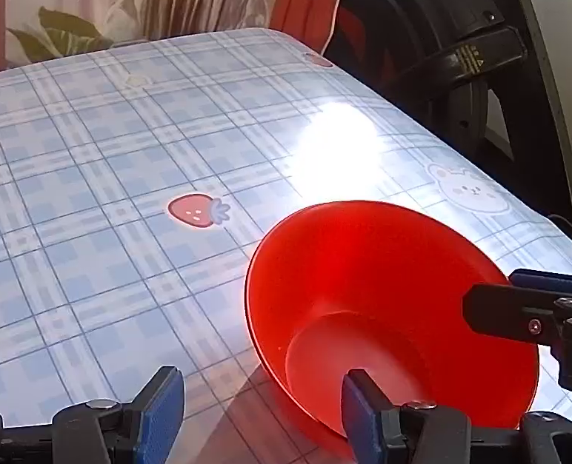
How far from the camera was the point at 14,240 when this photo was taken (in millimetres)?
239

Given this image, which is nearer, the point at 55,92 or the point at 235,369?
the point at 235,369

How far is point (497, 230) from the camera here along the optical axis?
0.340m

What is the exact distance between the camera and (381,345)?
229 mm

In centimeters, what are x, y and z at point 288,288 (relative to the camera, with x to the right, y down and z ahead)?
(0.1, 2.3, 22.3)

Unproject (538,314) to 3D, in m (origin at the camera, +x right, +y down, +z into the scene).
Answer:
(0.083, 0.027, 0.168)

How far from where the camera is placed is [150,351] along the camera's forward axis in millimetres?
219

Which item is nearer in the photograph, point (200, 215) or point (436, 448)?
point (436, 448)

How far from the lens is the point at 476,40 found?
61.5 cm

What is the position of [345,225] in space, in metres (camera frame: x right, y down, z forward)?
(0.024, -0.003, 0.228)

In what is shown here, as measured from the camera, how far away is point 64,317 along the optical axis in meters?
0.218

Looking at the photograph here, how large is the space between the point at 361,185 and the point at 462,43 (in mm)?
393

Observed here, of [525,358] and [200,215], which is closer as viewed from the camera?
[525,358]

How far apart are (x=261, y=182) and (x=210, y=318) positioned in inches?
3.98

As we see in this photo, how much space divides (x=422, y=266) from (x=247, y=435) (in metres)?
0.099

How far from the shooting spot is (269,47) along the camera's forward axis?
44.8 cm

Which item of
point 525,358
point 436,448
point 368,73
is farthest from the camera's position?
point 368,73

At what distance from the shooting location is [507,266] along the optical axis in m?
0.315

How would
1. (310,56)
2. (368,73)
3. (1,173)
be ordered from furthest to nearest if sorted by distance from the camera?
(368,73)
(310,56)
(1,173)

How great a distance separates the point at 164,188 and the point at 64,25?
286mm

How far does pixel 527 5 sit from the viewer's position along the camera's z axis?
58.0cm

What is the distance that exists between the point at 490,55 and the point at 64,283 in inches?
22.21

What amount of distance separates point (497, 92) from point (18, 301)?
23.84 inches
